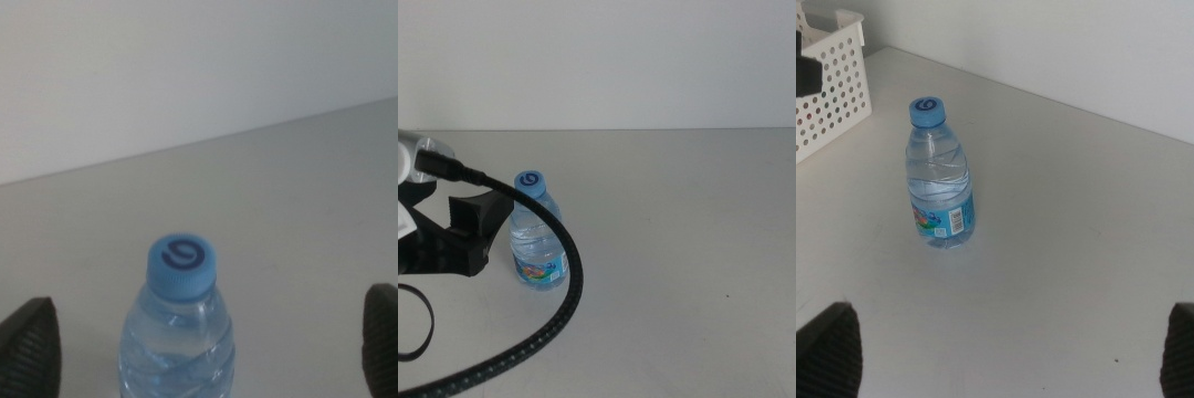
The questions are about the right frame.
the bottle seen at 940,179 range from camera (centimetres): 47.6
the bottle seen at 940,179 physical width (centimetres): 6.1
